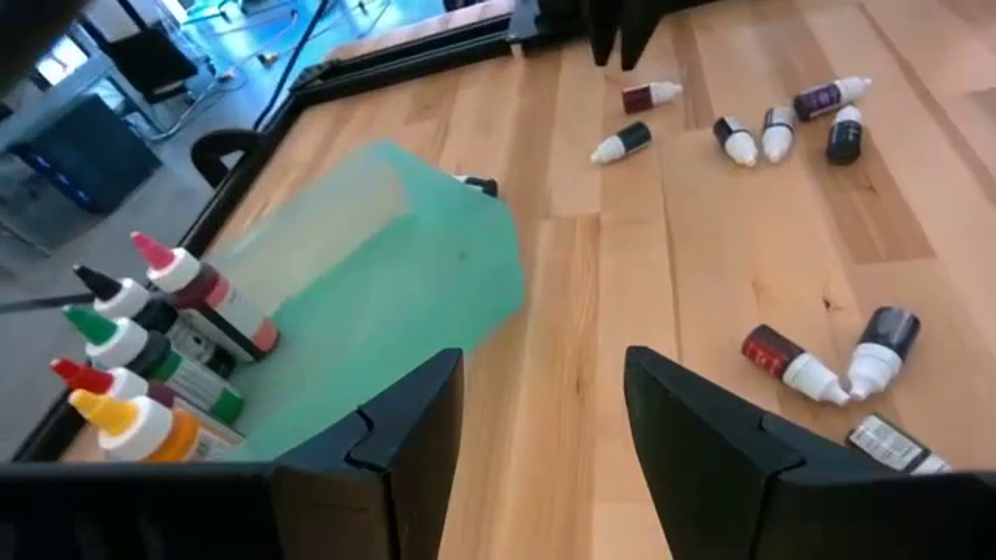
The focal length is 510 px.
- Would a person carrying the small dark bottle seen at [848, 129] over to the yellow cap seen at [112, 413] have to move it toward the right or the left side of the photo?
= left
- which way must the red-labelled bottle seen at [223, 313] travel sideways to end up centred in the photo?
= right
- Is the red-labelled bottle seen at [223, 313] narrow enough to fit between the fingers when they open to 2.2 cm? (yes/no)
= No
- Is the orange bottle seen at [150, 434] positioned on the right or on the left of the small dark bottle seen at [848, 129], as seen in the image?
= left
